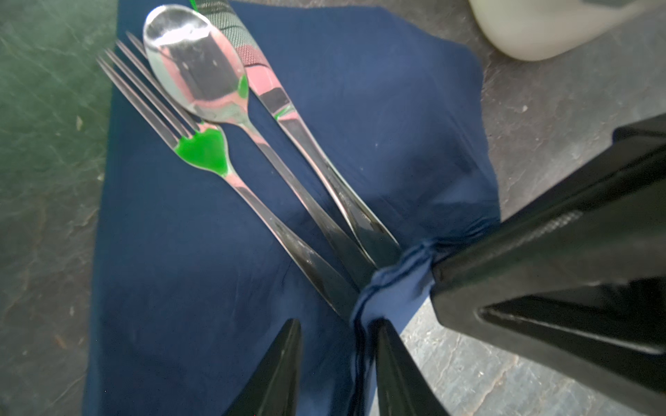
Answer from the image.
**Question:** What's the camera's distance to the surface at (196, 25) (mm)? A rough figure will do.
**Answer:** I'd estimate 96 mm.

**Question:** nearer the camera? the surface at (301, 343) or the surface at (385, 367)
**Answer:** Closer: the surface at (385, 367)

**Question:** Is the surface at (539, 30) at less than 300 mm from the camera? (yes/no)
**Answer:** Yes.

**Question:** What's the range from the camera to the surface at (177, 243) (mm)? A rough figure will do.
**Answer:** I'd say 103 mm.

**Question:** Depth reading at the surface at (152, 81) (mm)? A rough figure will do.
**Answer:** About 108 mm from the camera.

**Question:** Compute the norm of the vector from the surface at (582, 80) to the surface at (385, 367). Measure in mm. A rough figure will do.
**Answer:** The distance is about 229 mm.

**Question:** Looking at this photo, what's the depth of the surface at (582, 80) (mm)? A rough figure will do.
**Answer:** The depth is 168 mm.

